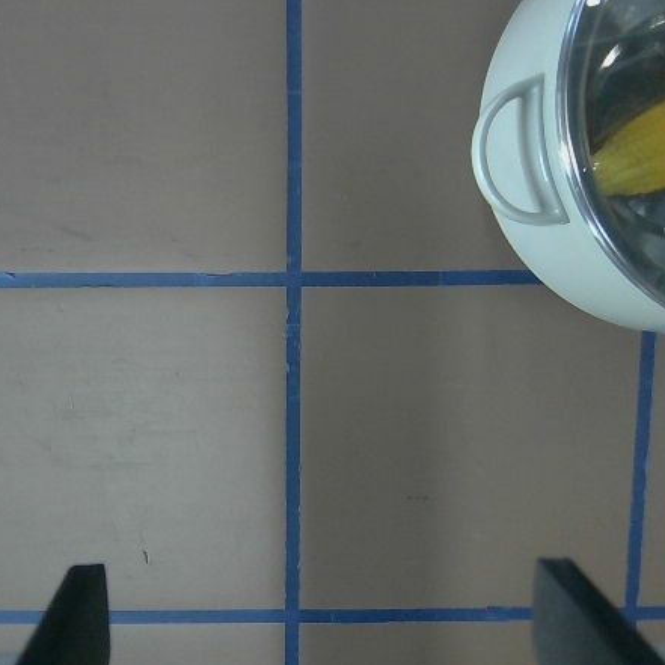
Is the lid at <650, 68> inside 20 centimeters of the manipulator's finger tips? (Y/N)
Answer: N
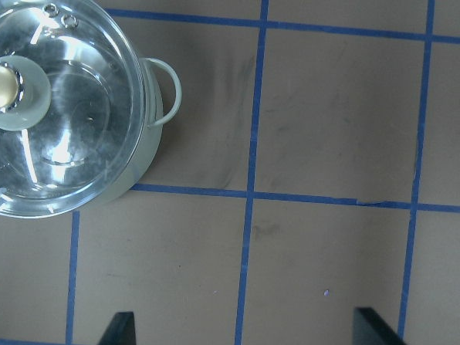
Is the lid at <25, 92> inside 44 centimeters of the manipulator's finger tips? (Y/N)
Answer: Y
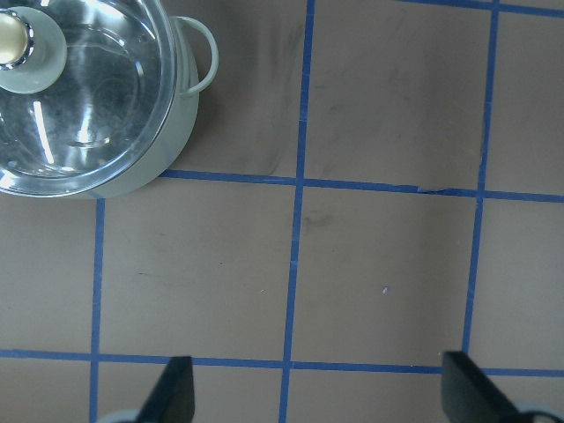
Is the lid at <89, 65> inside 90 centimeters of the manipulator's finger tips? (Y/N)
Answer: Y
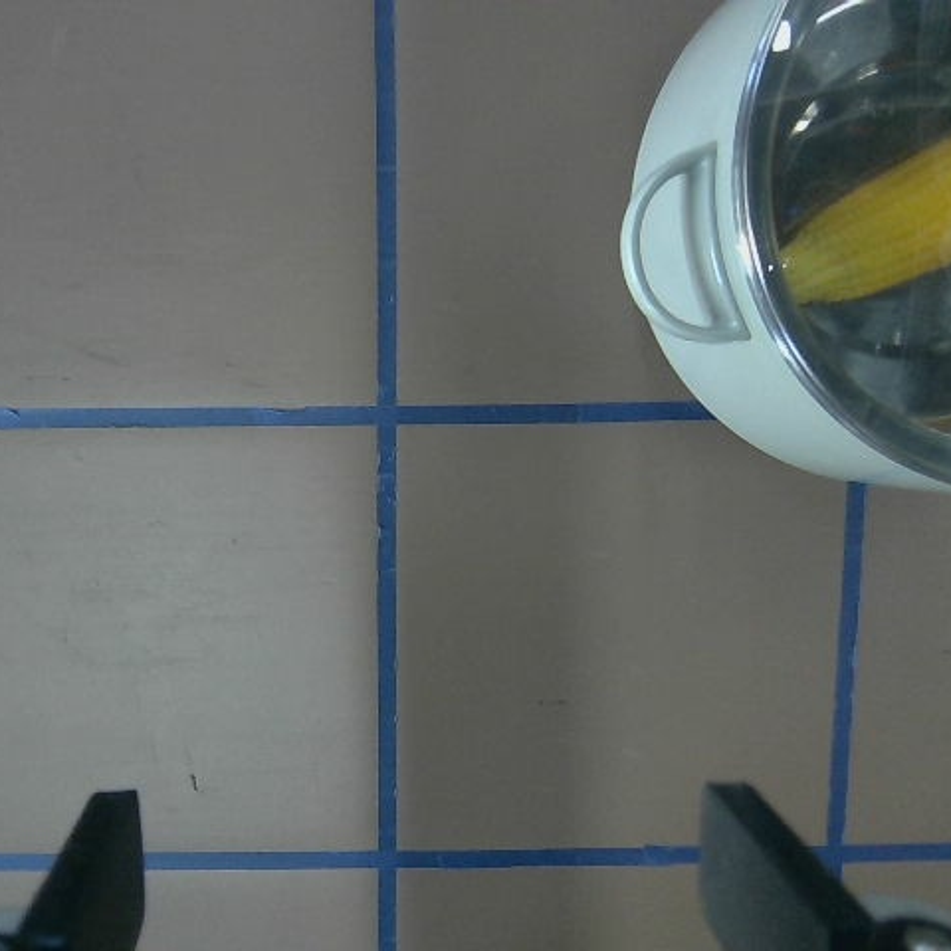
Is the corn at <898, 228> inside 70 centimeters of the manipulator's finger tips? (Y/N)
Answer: Y
